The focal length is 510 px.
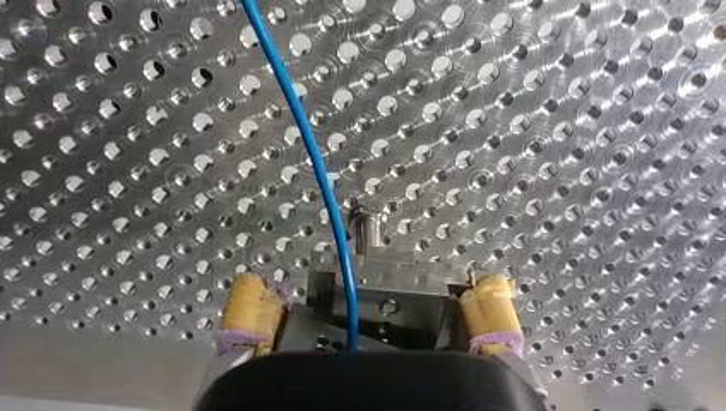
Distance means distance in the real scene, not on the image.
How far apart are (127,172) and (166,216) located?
0.094 ft

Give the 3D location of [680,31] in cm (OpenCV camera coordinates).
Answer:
(13.3, -8.0, 21.8)

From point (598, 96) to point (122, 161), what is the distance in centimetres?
22.3

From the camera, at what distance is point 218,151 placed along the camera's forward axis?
0.244 m

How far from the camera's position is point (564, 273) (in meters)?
0.284

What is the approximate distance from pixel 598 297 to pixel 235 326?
0.235 meters

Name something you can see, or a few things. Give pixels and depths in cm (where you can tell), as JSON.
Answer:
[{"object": "short post", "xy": [368, 232], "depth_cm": 24.5}, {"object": "blue cable", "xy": [319, 165]}, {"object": "metal block", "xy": [386, 309], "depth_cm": 13.5}]

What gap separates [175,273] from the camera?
0.921 ft

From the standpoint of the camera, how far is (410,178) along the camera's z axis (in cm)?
25.3

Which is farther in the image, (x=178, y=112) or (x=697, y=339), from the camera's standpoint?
(x=697, y=339)

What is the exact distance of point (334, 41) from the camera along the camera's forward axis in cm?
21.9

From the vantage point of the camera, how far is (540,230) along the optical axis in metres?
0.269

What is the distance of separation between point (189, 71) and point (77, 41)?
1.82 inches

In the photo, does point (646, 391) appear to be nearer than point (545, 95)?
No

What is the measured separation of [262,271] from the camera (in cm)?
27.8

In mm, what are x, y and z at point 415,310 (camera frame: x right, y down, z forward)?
(13, 24, 135)

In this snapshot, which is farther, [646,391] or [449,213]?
[646,391]

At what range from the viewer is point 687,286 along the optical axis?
289mm
